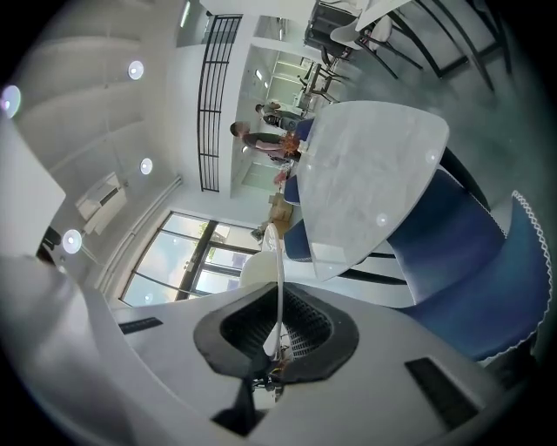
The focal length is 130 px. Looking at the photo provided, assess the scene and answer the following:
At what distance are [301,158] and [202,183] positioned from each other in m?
4.865

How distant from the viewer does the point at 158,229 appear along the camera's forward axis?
11.527 ft

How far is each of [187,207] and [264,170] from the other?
4143mm

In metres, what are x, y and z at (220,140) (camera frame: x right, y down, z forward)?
(-1.864, -2.472, 3.615)

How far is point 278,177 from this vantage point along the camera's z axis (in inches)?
240.47

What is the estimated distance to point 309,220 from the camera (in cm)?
70.6

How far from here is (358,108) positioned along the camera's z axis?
14.95 inches

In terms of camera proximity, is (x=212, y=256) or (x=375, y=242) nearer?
(x=375, y=242)

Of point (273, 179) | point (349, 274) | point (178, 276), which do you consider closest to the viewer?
point (349, 274)

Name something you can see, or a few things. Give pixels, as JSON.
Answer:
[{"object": "person", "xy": [261, 139]}]

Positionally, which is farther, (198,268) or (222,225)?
(222,225)

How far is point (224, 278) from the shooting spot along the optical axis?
3.246 m

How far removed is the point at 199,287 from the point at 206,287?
0.611 feet

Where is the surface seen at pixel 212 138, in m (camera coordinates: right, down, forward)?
(-2.148, -2.598, 3.591)

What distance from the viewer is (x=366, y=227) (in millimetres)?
300

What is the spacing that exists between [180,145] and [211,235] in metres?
3.386

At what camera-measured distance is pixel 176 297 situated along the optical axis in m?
2.504

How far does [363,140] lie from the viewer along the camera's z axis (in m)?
0.353
